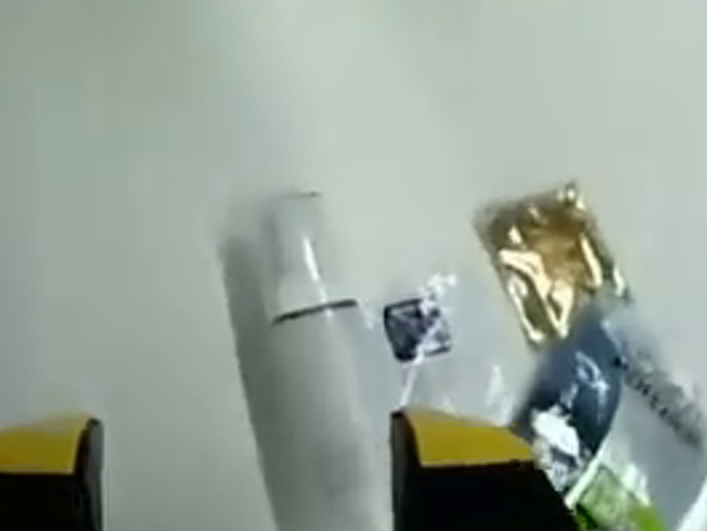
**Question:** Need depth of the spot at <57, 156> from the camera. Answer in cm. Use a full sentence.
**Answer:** The spot at <57, 156> sits 19.8 centimeters from the camera.

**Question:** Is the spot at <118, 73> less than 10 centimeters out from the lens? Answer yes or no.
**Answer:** no

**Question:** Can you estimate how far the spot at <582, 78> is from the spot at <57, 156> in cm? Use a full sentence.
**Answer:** In the real scene, the spot at <57, 156> and the spot at <582, 78> are separated by 27.6 centimeters, point to point.

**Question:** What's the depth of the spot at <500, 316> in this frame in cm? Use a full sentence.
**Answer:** From the lens, the spot at <500, 316> is about 21.9 centimeters away.

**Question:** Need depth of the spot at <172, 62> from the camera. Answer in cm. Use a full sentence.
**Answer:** From where the picture was taken, the spot at <172, 62> is about 23.0 centimeters away.

